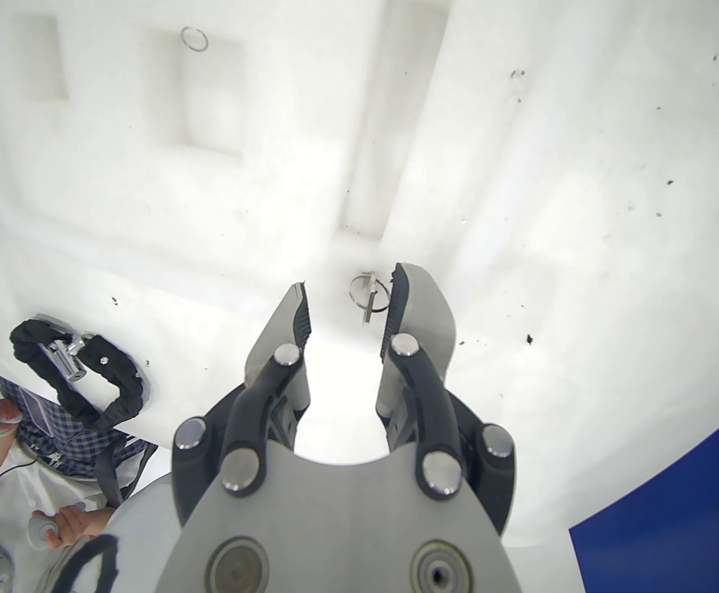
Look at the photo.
Prompt: Measure the straight-line distance from pixel <258, 357> to pixel <483, 335>. Use cm. Number only.
Response: 15.8

Prompt: What's the distance from my viewpoint to pixel <296, 62> in cm? Number only.
Response: 10.2

Prompt: Pixel <213, 89> is how far from the camera in cm? Number only.
Response: 11.3

Prompt: Tell me how far it is between pixel <292, 164> and pixel <153, 90>. Use cm. Number only.
Response: 7.4

Prompt: How far does pixel <292, 164> lie from the point of view of this shot in cm? Number only.
Response: 12.2

Prompt: Assess if pixel <138, 134> is at a larger distance from the camera than pixel <483, 335>. (Y/N)
Response: N

Prompt: depth of pixel <258, 357>
Use cm. Number only.
Response: 8.9

